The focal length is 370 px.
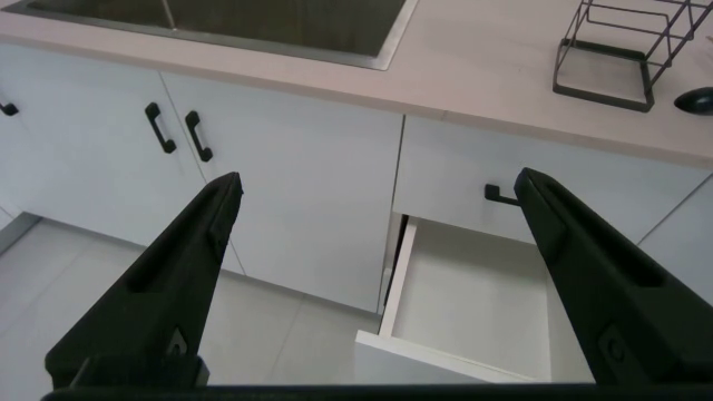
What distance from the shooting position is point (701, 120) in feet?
1.448

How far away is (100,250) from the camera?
1179 mm

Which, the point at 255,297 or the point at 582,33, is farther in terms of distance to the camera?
the point at 255,297

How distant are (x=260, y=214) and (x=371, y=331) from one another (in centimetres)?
49.3

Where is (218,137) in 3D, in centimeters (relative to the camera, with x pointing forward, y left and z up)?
(62.5, 23.4, 11.6)

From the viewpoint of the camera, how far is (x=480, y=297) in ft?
2.376

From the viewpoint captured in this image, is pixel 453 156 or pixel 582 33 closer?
pixel 453 156

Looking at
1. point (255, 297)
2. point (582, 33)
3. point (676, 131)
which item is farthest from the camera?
point (255, 297)

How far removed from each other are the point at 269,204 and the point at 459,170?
380 millimetres

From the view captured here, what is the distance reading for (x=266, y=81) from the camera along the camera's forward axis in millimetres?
495

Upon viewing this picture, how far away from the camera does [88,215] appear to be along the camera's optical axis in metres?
1.014

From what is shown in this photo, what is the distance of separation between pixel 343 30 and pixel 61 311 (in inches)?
45.30

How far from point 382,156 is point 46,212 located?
1127 mm

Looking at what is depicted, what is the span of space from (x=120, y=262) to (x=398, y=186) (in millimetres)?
1025

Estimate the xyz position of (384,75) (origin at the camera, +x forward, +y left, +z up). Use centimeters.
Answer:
(50.3, -4.3, 18.0)

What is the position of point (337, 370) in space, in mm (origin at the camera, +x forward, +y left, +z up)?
(962, 46, -444)

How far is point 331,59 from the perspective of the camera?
0.526 metres

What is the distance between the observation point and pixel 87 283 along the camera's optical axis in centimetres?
111.5

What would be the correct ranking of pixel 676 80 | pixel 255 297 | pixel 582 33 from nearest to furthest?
pixel 676 80 < pixel 582 33 < pixel 255 297

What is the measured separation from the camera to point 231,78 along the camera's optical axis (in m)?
0.508

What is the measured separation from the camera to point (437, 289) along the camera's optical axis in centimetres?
73.3

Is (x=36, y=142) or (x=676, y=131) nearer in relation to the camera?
(x=676, y=131)

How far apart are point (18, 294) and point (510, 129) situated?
1.434m
